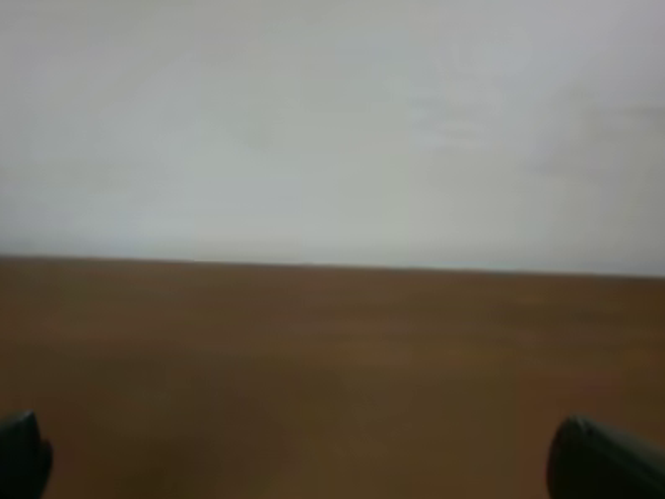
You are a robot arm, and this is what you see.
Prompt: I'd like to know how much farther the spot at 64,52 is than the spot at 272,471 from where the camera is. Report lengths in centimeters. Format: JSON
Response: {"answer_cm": 9.0}

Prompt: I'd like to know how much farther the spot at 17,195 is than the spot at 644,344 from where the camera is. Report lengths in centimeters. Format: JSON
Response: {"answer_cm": 16.4}

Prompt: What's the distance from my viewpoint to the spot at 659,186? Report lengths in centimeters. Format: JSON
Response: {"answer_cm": 54.8}

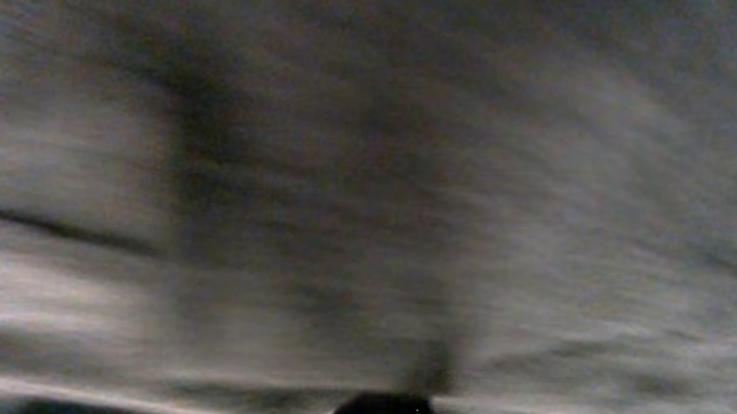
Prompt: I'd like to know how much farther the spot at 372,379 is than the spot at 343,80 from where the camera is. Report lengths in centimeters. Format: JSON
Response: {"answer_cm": 3.1}

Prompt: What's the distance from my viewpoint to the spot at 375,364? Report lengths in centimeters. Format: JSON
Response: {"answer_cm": 7.2}

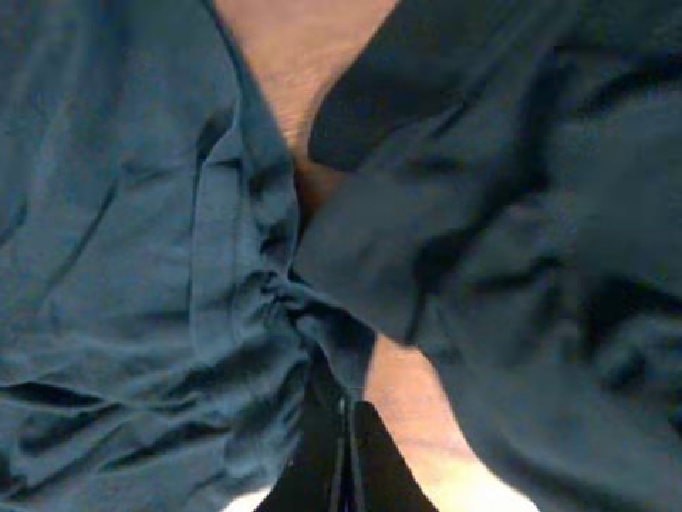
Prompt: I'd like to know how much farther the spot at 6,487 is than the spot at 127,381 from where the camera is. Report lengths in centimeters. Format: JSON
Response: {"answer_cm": 5.9}

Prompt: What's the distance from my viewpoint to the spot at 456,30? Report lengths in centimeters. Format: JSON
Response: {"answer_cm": 22.4}

